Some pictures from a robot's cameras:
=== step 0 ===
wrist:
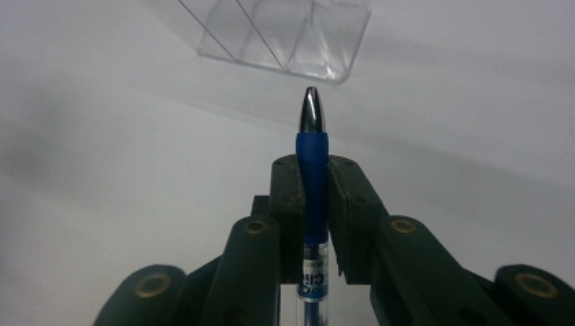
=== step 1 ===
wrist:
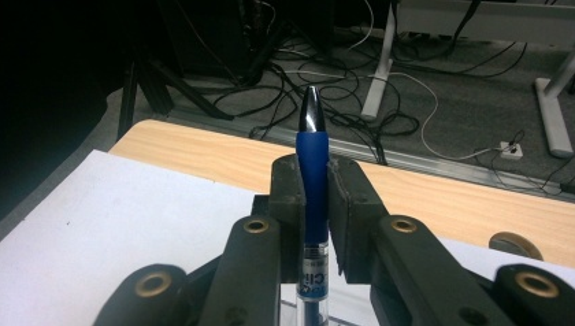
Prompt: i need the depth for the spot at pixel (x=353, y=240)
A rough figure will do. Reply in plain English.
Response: 8cm, roughly.

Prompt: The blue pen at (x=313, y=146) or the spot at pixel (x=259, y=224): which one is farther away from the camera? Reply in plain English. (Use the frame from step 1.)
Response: The blue pen at (x=313, y=146) is the farther one.

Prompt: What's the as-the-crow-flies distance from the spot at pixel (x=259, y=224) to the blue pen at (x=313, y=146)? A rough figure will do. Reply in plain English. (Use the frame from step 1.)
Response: I get 4cm.

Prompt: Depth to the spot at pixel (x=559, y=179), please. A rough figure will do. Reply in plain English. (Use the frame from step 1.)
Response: I'd say 109cm.

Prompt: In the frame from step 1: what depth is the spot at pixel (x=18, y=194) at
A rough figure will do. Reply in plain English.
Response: I'd say 87cm.

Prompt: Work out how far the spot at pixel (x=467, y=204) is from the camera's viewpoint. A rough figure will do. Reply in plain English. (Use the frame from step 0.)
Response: Roughly 16cm from the viewpoint.

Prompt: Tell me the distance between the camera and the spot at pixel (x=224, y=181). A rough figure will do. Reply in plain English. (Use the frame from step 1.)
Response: It's roughly 40cm from the lens.

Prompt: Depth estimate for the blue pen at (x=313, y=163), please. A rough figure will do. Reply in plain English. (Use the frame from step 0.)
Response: Its depth is about 10cm.

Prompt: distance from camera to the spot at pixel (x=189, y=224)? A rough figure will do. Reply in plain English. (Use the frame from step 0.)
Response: I'd say 21cm.

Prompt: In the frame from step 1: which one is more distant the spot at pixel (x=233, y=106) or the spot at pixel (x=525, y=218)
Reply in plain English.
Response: the spot at pixel (x=233, y=106)

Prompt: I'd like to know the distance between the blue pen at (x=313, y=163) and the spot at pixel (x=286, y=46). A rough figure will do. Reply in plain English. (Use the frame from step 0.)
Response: Just about 14cm.

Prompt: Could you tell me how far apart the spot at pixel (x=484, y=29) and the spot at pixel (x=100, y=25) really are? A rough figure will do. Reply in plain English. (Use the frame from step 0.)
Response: roughly 32cm

